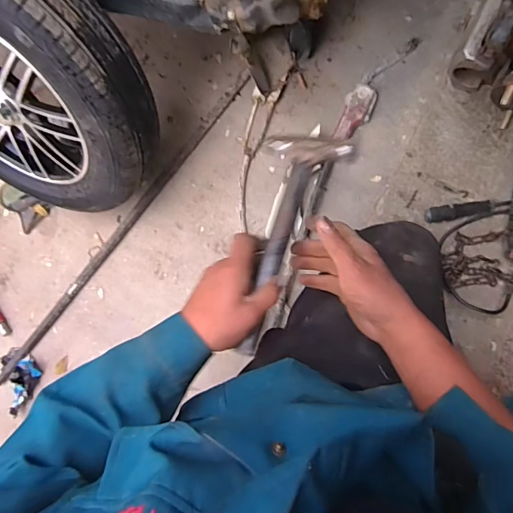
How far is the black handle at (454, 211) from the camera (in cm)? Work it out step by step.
Edges: (424, 216), (493, 206)
Physical span parallel to the image plane: about 12.7 cm
Span in the image = sqrt((493 - 424)^2 + (216 - 206)^2) = 70 px
Focal length: about 430 px
Depth = focal length * physical span / span in the image = 430 * 12.7 / 70 = 78.0 cm
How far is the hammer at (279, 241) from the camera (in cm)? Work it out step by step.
Edges: (344, 140), (239, 352)
Physical span parallel to the image plane: about 28.5 cm
Span in the image = sqrt((344 - 239)^2 + (352 - 140)^2) = 237 px
Depth = focal length * physical span / span in the image = 430 * 28.5 / 237 = 51.7 cm
